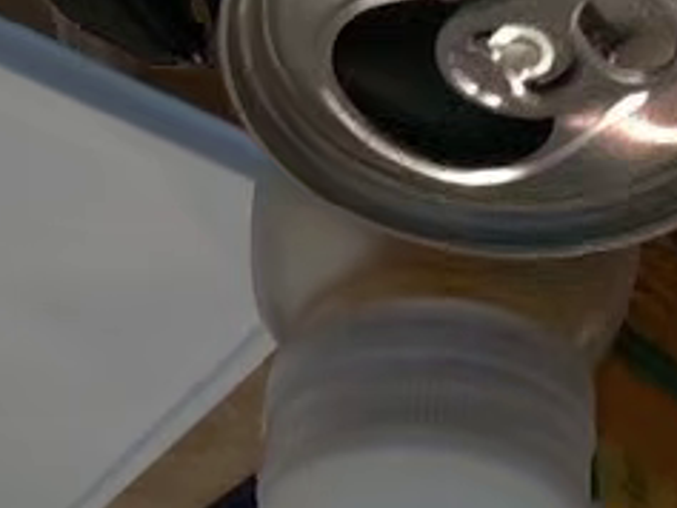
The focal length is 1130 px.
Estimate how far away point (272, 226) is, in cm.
15.8
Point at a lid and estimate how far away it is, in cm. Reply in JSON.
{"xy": [429, 418], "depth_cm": 13.2}
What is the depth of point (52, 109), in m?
0.208
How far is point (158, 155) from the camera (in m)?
0.215
